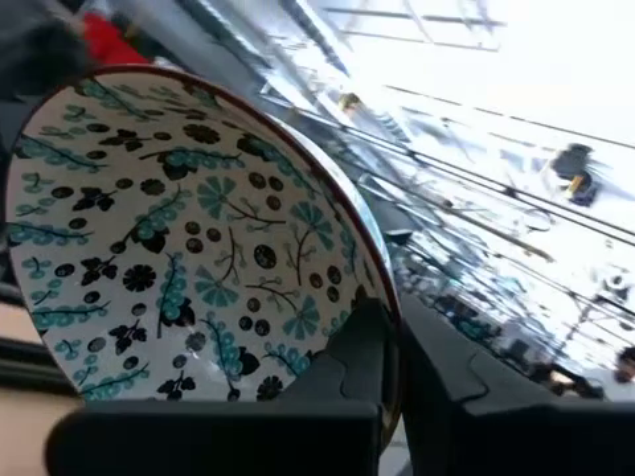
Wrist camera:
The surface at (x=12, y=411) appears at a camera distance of 46.6 centimeters.
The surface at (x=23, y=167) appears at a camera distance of 14.2 centimeters.
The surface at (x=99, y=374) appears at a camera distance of 16.2 centimeters.
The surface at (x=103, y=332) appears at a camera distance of 16.7 centimeters.
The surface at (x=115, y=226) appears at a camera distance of 16.7 centimeters.
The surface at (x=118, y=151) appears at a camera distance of 14.7 centimeters.
